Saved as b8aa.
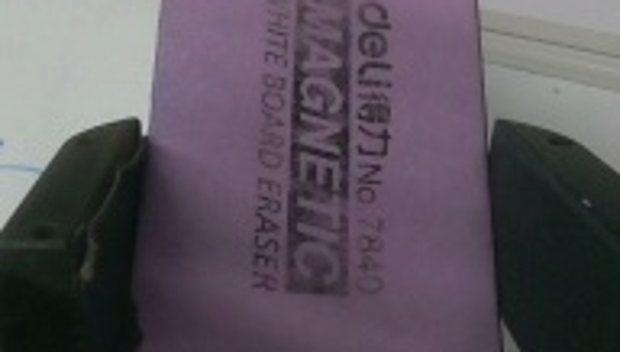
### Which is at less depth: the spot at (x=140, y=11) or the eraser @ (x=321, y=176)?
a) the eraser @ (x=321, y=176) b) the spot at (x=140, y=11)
a)

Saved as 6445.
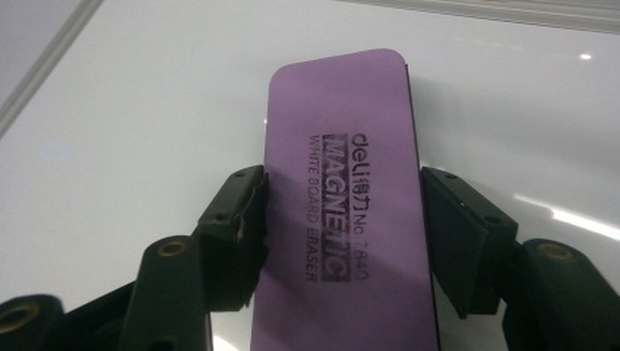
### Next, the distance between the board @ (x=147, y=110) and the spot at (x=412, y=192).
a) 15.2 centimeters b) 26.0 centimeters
a)

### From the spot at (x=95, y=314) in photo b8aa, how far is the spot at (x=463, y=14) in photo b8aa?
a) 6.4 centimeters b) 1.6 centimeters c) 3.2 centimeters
a)

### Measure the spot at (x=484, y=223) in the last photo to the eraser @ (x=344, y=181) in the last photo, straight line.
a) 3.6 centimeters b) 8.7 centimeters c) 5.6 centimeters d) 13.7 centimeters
a)

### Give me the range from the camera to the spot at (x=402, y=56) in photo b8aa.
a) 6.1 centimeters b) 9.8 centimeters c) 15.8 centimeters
b)

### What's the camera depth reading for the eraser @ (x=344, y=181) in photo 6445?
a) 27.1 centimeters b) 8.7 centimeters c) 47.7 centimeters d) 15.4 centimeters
b)

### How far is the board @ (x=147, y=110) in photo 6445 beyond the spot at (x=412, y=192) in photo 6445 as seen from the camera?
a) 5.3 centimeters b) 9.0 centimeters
b)

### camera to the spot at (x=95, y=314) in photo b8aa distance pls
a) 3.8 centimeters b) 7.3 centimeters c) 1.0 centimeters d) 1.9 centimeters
b)

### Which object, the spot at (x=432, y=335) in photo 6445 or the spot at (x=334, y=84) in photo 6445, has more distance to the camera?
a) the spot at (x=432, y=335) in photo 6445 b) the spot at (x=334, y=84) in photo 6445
b)

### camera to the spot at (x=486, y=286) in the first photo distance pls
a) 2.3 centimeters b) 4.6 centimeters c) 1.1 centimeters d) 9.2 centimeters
d)

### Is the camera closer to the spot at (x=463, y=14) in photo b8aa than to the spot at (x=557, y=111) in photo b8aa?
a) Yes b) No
a)

